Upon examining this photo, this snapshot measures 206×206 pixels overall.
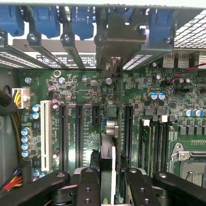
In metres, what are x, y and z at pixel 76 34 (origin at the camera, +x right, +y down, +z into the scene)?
(-0.015, -0.039, 0.095)

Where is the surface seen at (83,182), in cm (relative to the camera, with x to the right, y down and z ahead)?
(-1.1, 4.3, 9.0)

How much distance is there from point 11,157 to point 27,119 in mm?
48

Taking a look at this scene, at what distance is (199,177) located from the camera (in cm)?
22.3

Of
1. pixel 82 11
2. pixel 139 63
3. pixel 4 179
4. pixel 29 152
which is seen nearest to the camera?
pixel 82 11

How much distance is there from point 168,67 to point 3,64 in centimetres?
17.7

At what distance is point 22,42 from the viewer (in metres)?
0.107

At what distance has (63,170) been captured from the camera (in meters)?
0.215

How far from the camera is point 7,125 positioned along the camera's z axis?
19.3cm

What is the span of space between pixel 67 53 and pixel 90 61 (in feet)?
0.159

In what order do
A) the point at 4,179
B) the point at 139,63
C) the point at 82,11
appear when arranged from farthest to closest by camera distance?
1. the point at 4,179
2. the point at 139,63
3. the point at 82,11

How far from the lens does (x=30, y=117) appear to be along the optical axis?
0.210 metres

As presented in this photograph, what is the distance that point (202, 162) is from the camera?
0.221m

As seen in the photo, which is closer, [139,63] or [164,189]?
[164,189]

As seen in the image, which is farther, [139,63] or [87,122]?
[87,122]

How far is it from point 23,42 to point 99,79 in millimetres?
115

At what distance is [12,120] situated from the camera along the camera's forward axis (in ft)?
0.655

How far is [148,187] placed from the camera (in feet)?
0.281

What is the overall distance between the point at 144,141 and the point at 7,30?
0.566 feet

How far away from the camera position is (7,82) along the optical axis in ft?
0.632

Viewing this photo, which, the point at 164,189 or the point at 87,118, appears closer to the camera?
the point at 164,189

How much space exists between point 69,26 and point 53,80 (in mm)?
120

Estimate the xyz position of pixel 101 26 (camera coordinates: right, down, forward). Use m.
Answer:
(-0.001, -0.045, 0.098)
